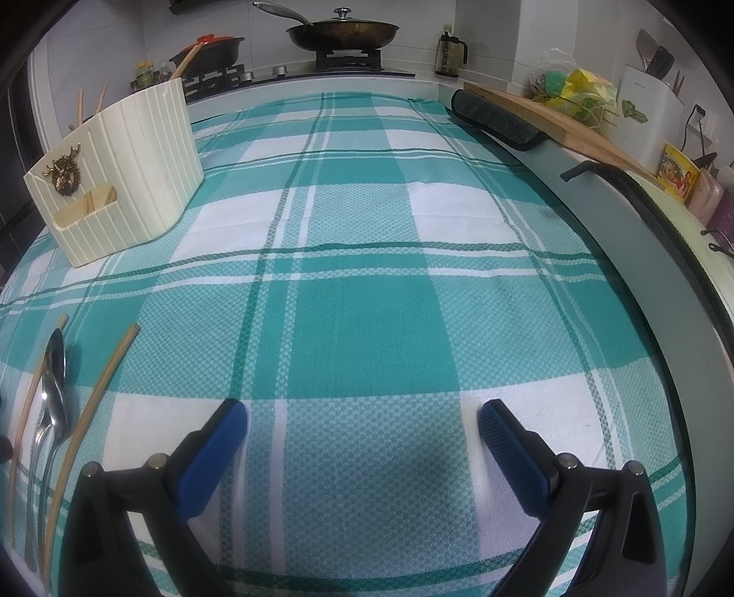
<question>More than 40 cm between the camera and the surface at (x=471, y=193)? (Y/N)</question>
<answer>N.</answer>
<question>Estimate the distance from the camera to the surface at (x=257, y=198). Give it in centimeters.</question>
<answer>~20.4 cm.</answer>
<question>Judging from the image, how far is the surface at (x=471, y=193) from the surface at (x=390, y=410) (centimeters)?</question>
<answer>~19.3 cm.</answer>
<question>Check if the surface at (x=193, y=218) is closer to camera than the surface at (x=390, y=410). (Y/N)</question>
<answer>N.</answer>
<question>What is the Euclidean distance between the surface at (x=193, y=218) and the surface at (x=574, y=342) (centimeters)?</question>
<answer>~28.3 cm.</answer>
